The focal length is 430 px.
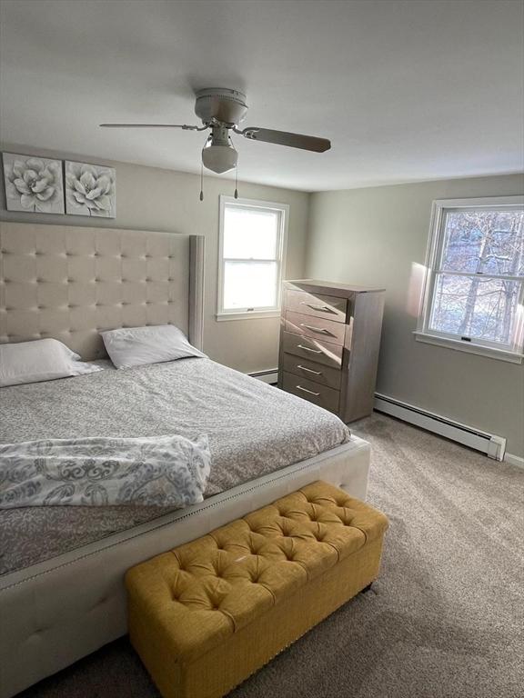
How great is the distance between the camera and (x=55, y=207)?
308cm

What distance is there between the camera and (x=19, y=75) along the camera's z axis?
5.35 feet

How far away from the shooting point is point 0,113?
7.07 feet

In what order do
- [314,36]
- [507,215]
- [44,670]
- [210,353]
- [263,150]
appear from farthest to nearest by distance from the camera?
1. [210,353]
2. [507,215]
3. [263,150]
4. [44,670]
5. [314,36]

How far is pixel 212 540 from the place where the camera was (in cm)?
170

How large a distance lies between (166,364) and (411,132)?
218cm

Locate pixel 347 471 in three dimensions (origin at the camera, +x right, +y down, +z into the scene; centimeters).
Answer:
(47, 67, 234)

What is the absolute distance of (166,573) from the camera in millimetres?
1517

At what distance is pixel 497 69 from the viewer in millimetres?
1411

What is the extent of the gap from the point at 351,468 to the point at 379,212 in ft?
8.78

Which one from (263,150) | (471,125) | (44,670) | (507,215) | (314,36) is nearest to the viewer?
(314,36)

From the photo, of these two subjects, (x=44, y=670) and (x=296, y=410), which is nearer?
(x=44, y=670)

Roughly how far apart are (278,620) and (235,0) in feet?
6.31

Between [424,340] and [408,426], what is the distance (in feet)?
2.63

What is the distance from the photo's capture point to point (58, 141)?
272 cm

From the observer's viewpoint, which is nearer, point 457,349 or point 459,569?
point 459,569

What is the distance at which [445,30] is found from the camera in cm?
117

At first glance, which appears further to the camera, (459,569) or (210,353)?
(210,353)

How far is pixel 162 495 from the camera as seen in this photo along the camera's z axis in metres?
1.61

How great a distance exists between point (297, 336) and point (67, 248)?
7.04ft

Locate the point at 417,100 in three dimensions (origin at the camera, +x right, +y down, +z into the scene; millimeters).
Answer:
(630, -1011, 1731)

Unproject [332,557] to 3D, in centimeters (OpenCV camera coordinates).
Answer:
(27, 81, 165)

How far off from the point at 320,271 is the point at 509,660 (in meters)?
3.73
